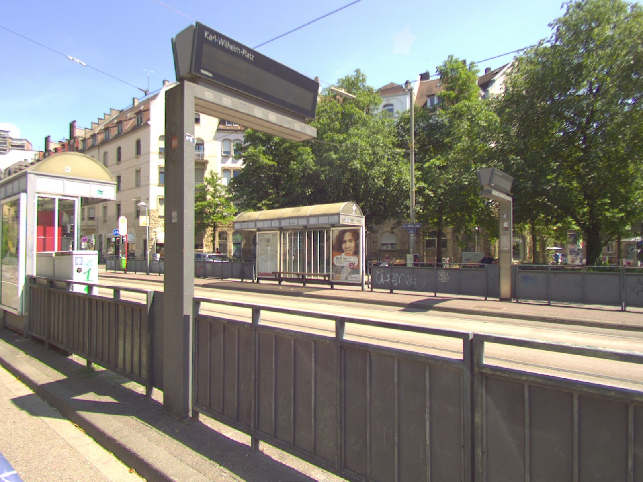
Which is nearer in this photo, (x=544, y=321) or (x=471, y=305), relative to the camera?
(x=544, y=321)

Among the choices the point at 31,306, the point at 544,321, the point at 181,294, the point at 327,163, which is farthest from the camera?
the point at 327,163

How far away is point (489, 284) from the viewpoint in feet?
36.4

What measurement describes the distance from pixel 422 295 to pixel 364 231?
107 inches

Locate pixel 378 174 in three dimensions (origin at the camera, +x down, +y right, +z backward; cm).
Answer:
(-378, 330, -2364)

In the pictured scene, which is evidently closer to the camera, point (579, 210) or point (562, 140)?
point (562, 140)

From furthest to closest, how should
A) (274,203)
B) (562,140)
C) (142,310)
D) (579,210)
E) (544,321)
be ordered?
(274,203), (579,210), (562,140), (142,310), (544,321)

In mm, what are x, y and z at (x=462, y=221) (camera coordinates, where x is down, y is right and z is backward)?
(-1222, 9283, -27342)

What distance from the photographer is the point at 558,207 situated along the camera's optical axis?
69.4 feet

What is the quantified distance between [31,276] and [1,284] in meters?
1.49

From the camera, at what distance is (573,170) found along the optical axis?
70.1 feet

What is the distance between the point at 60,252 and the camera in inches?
224

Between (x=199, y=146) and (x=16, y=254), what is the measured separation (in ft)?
15.1

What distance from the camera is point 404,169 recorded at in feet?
77.2

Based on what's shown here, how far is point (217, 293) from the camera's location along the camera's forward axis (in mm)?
14537

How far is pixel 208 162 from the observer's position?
44.8 meters

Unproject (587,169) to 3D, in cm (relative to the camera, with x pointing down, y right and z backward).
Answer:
(-340, 1299, -2060)

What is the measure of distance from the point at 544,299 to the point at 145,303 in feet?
35.0

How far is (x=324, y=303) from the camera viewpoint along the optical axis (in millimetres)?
11590

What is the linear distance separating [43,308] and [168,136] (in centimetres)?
379

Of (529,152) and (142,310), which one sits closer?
(142,310)

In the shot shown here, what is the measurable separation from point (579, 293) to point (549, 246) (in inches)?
1478

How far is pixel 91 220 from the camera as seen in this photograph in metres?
51.2
